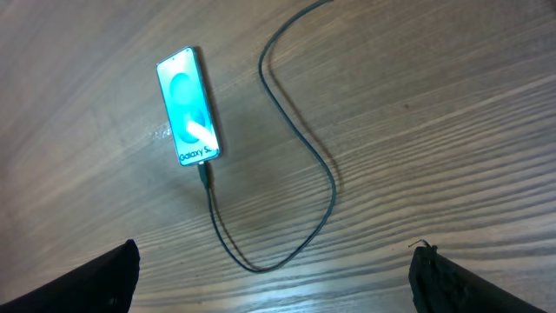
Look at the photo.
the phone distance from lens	369 millimetres
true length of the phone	145 millimetres
